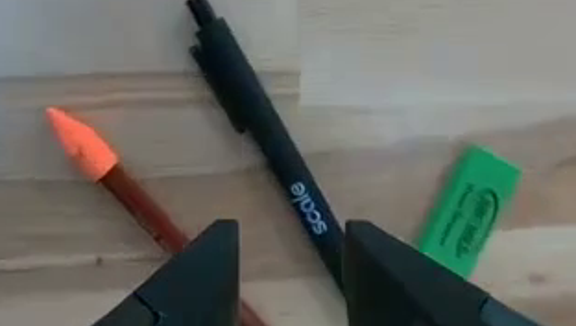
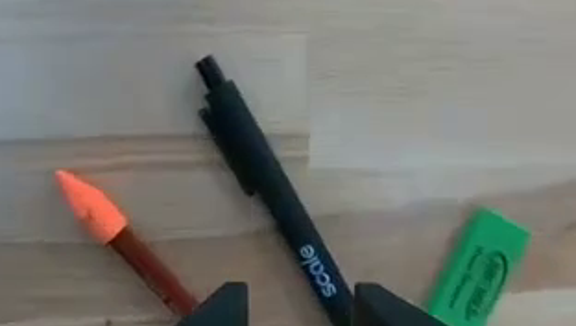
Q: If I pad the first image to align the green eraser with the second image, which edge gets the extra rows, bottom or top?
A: Top
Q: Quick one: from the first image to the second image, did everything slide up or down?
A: Down
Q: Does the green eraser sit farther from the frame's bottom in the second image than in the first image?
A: No
